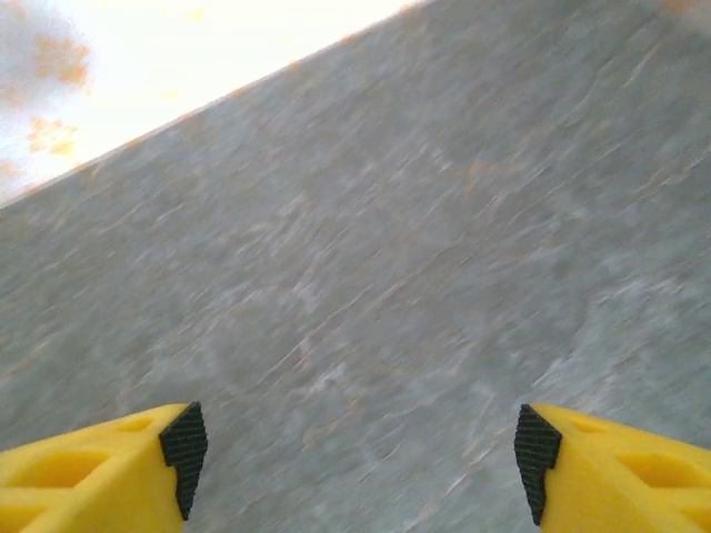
Distance from camera to point (42,44): does it exceed 10 in?
=> yes
Depth of point (31,458) from the viewer, in inches?
=> The camera is 2.7 in from point (31,458).
Quick one: depth of point (480,151), in inches?
=> The depth is 13.0 in.
Compared with point (231,466), is point (359,210) closer to the camera?
=> no
From the camera, how far is point (651,455), in inches?
=> It's 2.8 in away.
How far do you reckon point (480,151) is from point (651,455), in inches?
=> About 11.3 in apart.
